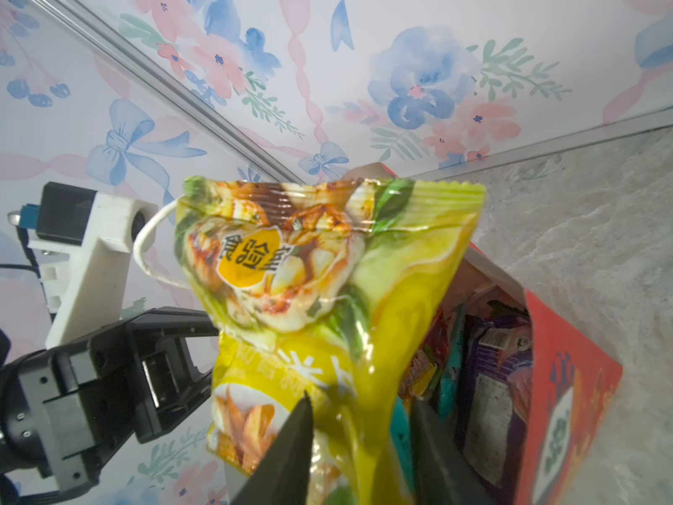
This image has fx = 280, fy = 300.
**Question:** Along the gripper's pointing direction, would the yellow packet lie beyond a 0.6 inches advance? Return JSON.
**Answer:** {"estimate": true}

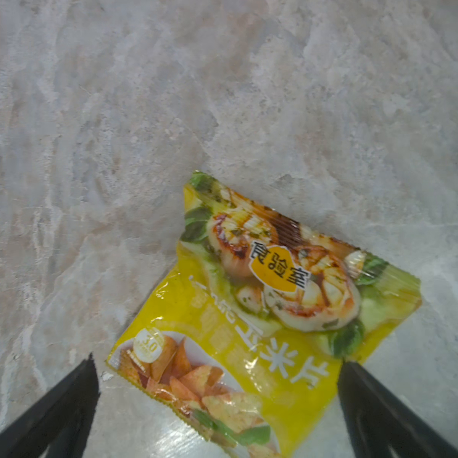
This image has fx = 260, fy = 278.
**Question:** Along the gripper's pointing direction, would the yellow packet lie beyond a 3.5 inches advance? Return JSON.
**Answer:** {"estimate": false}

